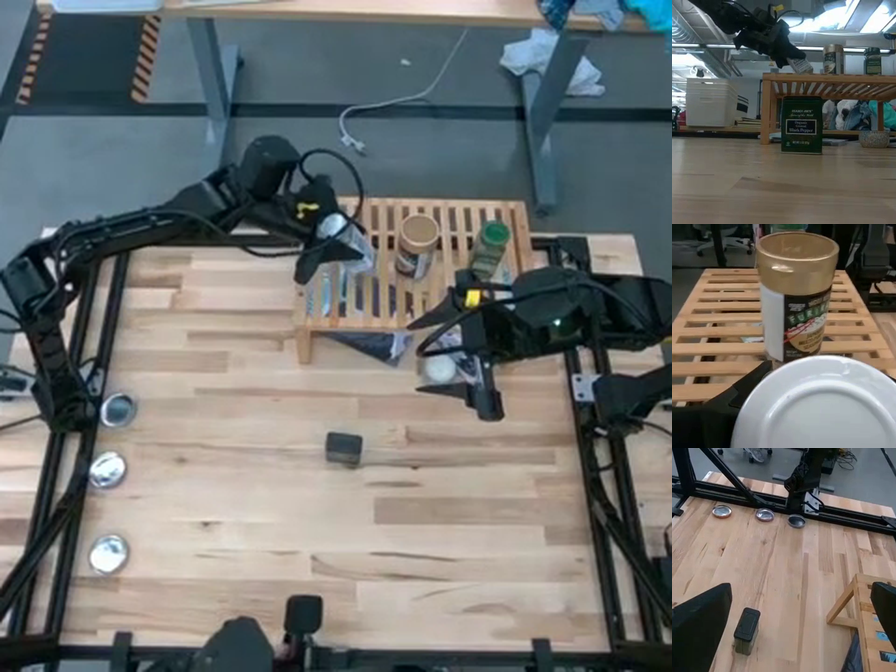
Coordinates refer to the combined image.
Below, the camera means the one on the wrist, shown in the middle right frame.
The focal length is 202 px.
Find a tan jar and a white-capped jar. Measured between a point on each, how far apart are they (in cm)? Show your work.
Tan jar: at (795, 292), depth ≈ 13.6 cm
White-capped jar: at (830, 404), depth ≈ 5.9 cm
Gap across the image ≈ 5.1 cm
Depth gap = 13.6 - 5.9 = 7.7 cm
Straight-line distance = sqrt(gap across the image^2 + depth gap^2) = sqrt(5.1^2 + 7.7^2) = 9.2 cm
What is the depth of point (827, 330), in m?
0.242
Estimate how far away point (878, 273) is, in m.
0.479
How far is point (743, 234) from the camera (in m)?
2.768
